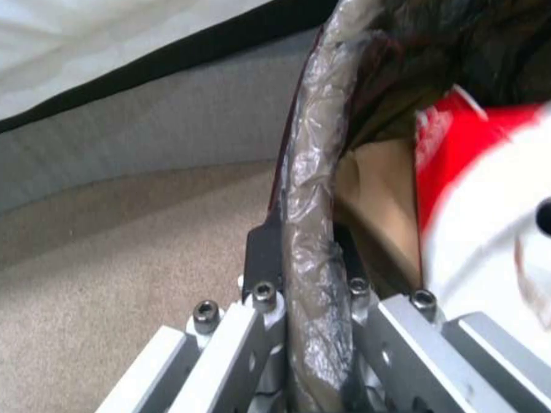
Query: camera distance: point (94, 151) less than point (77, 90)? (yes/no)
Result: No.
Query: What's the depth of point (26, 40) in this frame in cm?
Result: 25.8 cm.
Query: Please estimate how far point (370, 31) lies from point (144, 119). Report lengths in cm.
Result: 41.6 cm.
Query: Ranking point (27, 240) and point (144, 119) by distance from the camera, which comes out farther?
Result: Point (27, 240).
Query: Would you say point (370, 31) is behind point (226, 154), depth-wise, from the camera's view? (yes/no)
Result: No.
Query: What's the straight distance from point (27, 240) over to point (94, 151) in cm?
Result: 19.1 cm.
